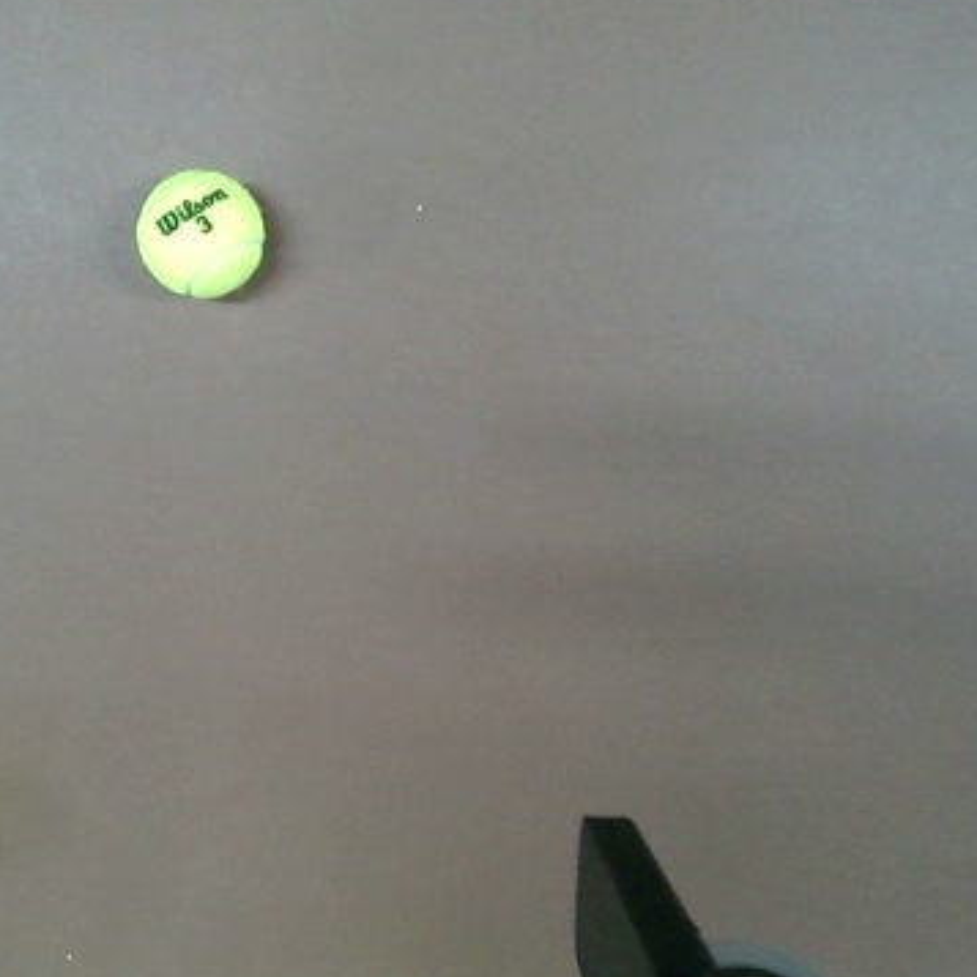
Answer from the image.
(1) Tell me how wide the ball at (x=201, y=228) is. Answer in a sentence.
Solution: The true width of the ball at (x=201, y=228) is 6.7 cm.
